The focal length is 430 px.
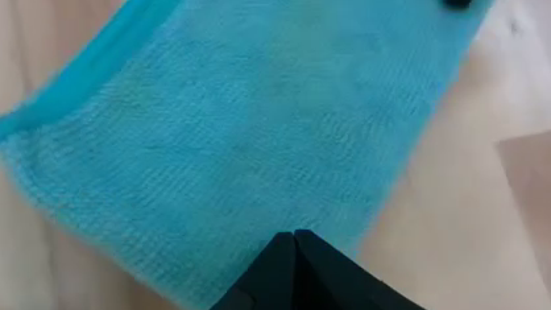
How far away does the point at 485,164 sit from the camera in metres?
0.17

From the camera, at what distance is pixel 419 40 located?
0.559ft

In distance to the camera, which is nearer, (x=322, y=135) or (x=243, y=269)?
(x=243, y=269)

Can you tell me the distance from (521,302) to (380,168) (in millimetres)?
71

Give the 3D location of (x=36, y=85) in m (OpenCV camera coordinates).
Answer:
(-0.075, -0.022, 0.129)

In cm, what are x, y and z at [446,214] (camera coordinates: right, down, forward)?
(6.2, 2.2, 15.8)

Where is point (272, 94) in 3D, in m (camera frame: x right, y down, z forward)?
(-0.001, -0.020, 0.145)

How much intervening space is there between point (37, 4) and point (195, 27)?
5.2cm

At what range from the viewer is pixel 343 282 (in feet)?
0.24

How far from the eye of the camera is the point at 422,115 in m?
0.16

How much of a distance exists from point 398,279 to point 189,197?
0.08 metres

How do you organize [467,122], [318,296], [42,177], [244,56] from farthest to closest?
1. [467,122]
2. [244,56]
3. [42,177]
4. [318,296]

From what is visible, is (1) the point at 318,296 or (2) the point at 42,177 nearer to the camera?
(1) the point at 318,296

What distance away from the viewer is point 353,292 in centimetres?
7.0

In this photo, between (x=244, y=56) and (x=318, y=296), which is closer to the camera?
(x=318, y=296)

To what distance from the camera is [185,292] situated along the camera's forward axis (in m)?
0.12

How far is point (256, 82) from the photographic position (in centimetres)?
14.4

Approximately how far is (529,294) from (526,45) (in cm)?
10.9

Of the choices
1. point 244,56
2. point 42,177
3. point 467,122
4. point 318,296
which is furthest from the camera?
point 467,122

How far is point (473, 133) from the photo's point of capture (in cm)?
17.3

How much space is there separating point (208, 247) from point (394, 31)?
0.11 m

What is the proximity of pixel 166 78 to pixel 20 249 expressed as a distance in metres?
0.07

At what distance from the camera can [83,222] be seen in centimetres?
11.5
